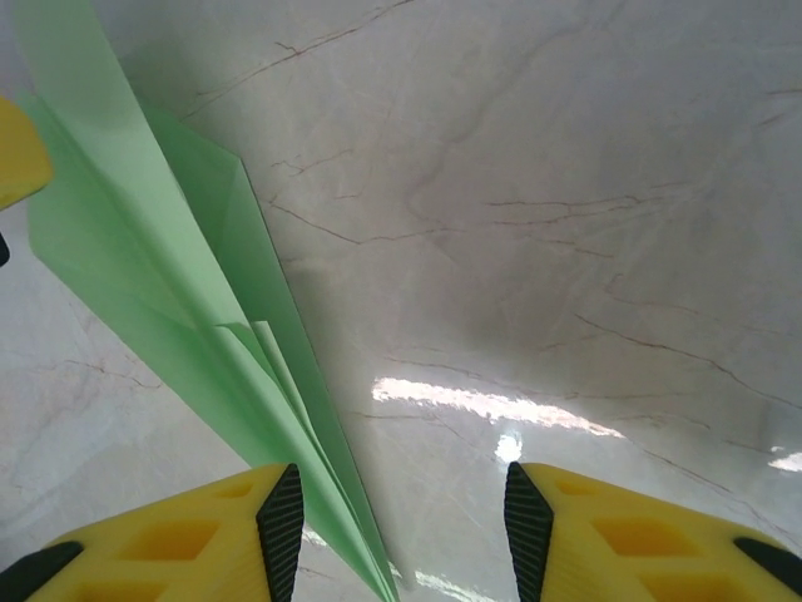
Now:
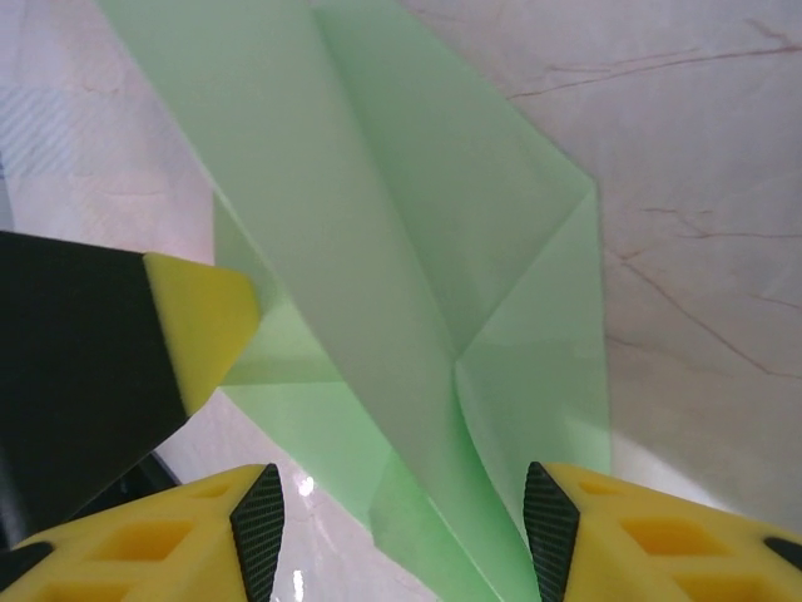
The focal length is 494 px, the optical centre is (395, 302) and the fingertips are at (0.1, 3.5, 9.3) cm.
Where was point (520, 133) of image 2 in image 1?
[193, 141]
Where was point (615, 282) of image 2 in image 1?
[272, 220]
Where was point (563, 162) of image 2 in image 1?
[220, 151]
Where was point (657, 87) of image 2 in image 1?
[251, 89]
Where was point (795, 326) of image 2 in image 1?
[358, 208]
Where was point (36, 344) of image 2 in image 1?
out of view
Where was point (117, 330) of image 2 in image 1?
out of view
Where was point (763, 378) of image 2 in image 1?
[358, 248]
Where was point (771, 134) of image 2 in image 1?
[307, 101]
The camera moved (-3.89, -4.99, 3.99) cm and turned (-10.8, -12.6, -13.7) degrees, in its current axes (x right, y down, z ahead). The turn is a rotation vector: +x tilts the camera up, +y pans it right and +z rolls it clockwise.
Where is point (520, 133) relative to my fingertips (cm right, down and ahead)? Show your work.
Match in image 1: (193, 141)
Lens distortion: small
With the camera's turn undone = (193, 141) rotated by (10.8, 12.6, 13.7) degrees = (354, 10)
Disparity in x = 354 − 520 = -166 px
Pixels from centre = 354 − 395 = -41 px
Depth = (focal length × move right − pixels from centre × move ahead) ÷ disparity = (494 × (-3.89) − (-41) × 3.99) ÷ (-166) = (-1921.66 − (-163.59)) ÷ (-166) = -1758.07 ÷ (-166) = 10.6 cm
Right of the camera = (x − centre x) × depth ÷ focal length = (520 − 395) × 10.6 ÷ 494 = 2.7 cm
Down from the camera = (y − centre y) × depth ÷ focal length = (133 − 302) × 10.6 ÷ 494 = -3.6 cm
From the fingertips = (right, down, depth) − fingertips = (2.7, -3.6, 10.6) − (0.1, 3.5, 9.3) = (2.6, -7.1, 1.3) cm
Between the fingers? no
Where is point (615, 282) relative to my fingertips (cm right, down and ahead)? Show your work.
Match in image 1: (272, 220)
Lens distortion: small
With the camera's turn undone = (272, 220) rotated by (10.8, 12.6, 13.7) degrees = (414, 109)
Disparity in x = 414 − 615 = -201 px
Pixels from centre = 414 − 395 = 19 px
Depth = (focal length × move right − pixels from centre × move ahead) ÷ disparity = (494 × (-3.89) − 19 × 3.99) ÷ (-201) = (-1921.66 − 75.81) ÷ (-201) = -1997.47 ÷ (-201) = 9.9 cm
Right of the camera = (x − centre x) × depth ÷ focal length = (615 − 395) × 9.9 ÷ 494 = 4.4 cm
Down from the camera = (y − centre y) × depth ÷ focal length = (282 − 302) × 9.9 ÷ 494 = -0.4 cm
From the fingertips = (right, down, depth) − fingertips = (4.4, -0.4, 9.9) − (0.1, 3.5, 9.3) = (4.3, -3.9, 0.6) cm
Between the fingers? no
